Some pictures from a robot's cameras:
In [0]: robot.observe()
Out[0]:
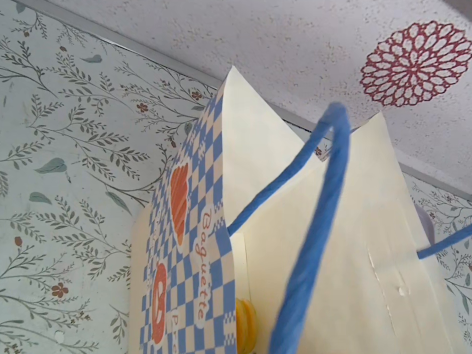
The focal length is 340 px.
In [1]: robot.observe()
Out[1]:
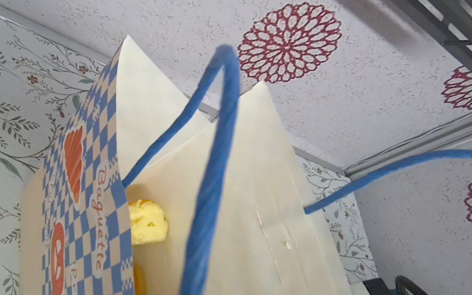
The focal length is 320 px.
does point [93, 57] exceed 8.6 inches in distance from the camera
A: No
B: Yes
B: Yes
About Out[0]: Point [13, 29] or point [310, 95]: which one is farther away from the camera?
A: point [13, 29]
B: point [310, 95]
B: point [310, 95]
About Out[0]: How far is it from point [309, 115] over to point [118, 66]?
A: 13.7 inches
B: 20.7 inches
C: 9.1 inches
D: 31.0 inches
A: 13.7 inches
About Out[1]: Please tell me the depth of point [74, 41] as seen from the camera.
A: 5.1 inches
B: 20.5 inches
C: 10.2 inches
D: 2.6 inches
B: 20.5 inches
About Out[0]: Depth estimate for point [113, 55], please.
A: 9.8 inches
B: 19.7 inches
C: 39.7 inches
B: 19.7 inches
